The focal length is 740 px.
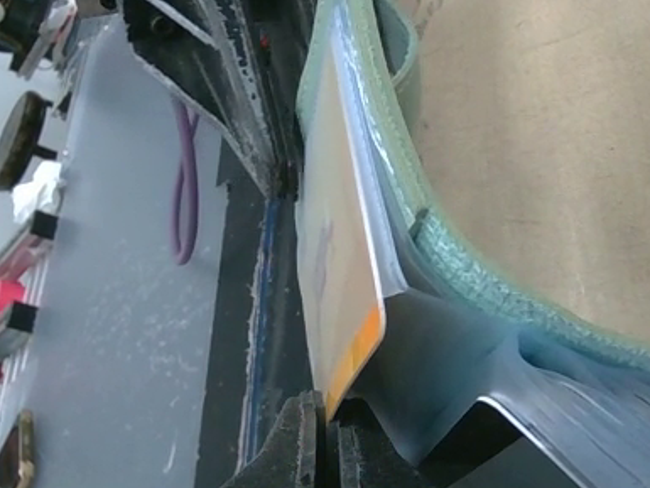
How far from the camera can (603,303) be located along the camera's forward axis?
0.732ft

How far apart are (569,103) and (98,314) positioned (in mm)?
448

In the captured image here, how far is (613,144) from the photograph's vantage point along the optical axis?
23.8cm

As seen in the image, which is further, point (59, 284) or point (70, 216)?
point (70, 216)

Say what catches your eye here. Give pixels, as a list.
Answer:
- clear sleeve [455, 358]
- tan-orange credit card [338, 257]

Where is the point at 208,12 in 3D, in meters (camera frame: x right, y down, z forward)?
(-0.025, -0.050, 0.160)

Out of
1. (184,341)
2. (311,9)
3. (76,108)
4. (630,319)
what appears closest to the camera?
(311,9)

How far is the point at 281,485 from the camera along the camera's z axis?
91 mm

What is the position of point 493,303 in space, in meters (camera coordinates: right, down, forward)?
(0.025, 0.009, 0.107)

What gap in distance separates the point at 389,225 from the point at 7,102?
10.242ft

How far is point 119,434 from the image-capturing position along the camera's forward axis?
19.15 inches

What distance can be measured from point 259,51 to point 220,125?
0.100 ft

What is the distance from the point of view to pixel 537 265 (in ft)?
0.82

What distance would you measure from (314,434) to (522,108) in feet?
0.65

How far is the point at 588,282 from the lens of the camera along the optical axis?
0.754ft

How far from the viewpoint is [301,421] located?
0.397ft

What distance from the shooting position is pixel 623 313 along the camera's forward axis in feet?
0.71

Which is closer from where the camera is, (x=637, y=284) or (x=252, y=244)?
(x=637, y=284)
